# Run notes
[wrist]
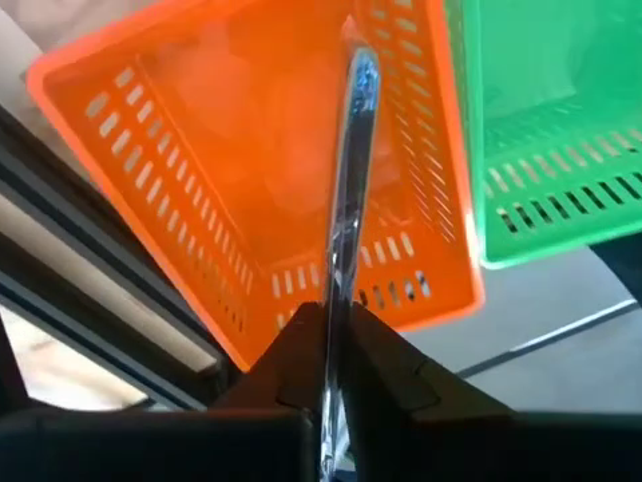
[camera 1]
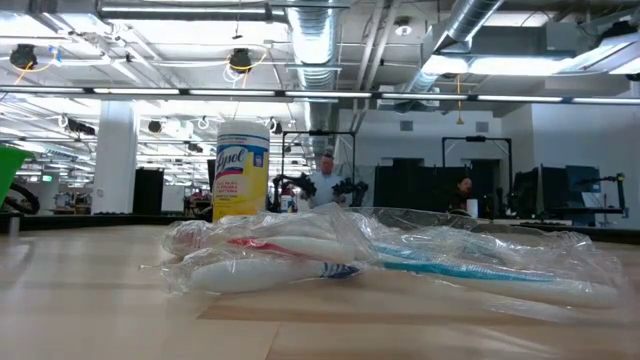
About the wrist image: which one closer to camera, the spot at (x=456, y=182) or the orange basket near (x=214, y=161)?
the spot at (x=456, y=182)

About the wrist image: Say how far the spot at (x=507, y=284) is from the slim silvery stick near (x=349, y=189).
~157cm

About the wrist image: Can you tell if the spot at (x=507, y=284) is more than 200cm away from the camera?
no

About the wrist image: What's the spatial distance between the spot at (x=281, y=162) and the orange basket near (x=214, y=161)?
~3cm

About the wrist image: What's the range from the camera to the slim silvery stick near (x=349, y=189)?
~8cm

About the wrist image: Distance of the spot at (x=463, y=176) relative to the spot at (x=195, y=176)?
~11cm

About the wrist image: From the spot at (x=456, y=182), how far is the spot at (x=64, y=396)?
~27cm

